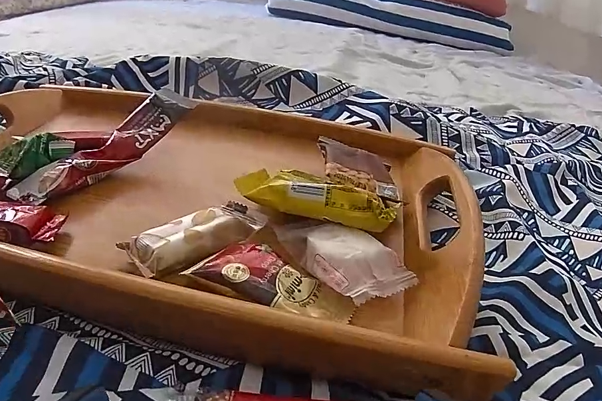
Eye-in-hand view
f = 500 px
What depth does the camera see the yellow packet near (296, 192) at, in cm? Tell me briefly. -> The yellow packet near (296, 192) has a depth from the camera of 24 cm.
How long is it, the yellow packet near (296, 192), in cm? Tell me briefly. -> The length of the yellow packet near (296, 192) is about 8 cm.
